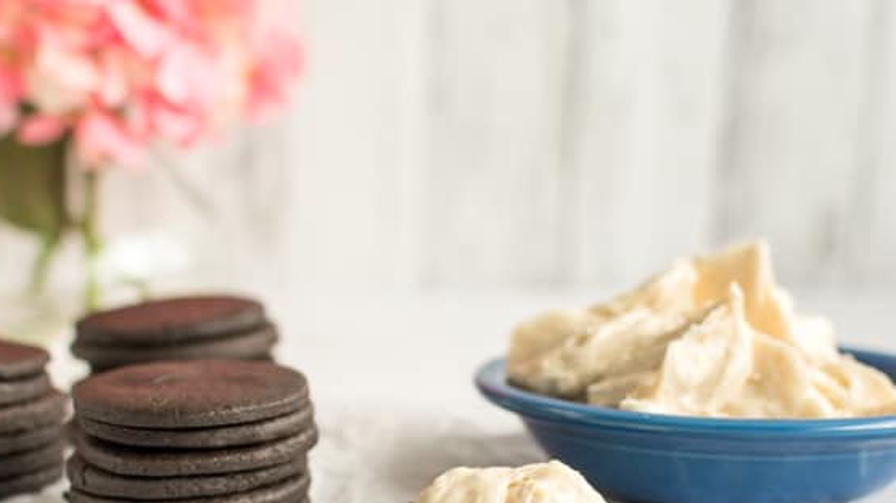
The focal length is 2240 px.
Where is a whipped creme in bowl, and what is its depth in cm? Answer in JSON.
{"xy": [698, 349], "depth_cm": 56.7}
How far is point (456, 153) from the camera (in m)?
0.989
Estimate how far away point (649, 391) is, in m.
0.566
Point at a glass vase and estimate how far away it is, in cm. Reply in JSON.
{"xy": [15, 262], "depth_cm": 76.4}
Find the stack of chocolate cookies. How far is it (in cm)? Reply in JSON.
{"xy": [190, 450], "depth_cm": 55.1}
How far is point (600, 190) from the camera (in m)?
0.994
